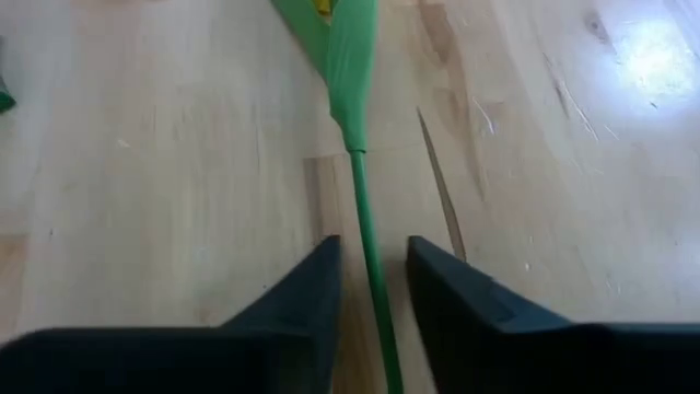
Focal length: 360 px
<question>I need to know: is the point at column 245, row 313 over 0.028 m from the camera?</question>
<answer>Yes</answer>
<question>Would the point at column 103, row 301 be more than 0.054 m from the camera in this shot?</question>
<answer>Yes</answer>
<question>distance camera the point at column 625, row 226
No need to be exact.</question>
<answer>Approximately 0.12 m</answer>
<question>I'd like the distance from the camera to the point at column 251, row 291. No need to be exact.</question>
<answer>Approximately 0.10 m</answer>
